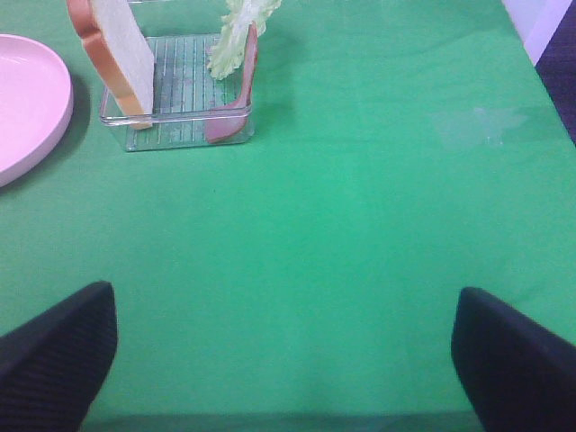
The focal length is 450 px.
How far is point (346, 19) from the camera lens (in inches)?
21.34

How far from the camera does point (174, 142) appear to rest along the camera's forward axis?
41.8 centimetres

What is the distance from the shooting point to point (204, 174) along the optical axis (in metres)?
0.41

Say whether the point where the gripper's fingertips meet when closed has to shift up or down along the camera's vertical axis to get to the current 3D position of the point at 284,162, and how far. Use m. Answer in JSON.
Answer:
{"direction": "up", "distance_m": 0.066}

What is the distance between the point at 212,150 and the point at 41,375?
350mm

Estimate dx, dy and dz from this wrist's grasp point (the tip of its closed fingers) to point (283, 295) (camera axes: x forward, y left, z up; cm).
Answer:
(22.3, 0.3, -4.2)

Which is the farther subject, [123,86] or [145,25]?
[145,25]

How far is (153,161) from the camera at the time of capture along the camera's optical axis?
0.42m

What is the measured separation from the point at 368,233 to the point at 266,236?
0.08 m

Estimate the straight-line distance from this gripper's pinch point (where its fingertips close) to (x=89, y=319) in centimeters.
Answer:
4.9

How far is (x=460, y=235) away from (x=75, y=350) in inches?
13.11

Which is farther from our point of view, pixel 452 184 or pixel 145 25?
pixel 145 25

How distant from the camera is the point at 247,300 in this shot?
1.119 ft

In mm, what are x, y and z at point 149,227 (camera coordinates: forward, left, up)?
(378, 116, -23)

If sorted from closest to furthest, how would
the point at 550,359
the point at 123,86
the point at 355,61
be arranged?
the point at 550,359
the point at 123,86
the point at 355,61

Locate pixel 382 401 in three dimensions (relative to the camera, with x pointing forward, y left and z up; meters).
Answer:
(0.302, -0.062, -0.134)

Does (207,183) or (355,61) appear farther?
(355,61)

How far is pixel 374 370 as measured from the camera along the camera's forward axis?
0.31m

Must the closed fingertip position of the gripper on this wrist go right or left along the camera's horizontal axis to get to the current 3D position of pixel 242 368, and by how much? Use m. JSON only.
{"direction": "left", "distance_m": 0.032}

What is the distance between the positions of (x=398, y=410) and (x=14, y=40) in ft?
1.63

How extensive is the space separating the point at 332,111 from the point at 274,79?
0.248ft

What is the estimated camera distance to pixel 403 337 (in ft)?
1.07

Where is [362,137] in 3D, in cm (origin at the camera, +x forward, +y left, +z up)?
(43.4, -7.1, 6.1)

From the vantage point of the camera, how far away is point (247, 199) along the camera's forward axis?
393 mm

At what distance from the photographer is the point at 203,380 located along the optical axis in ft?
1.02

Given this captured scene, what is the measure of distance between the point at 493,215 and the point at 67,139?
39.4 cm

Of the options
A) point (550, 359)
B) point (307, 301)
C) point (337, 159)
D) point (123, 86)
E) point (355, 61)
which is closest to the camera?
point (550, 359)
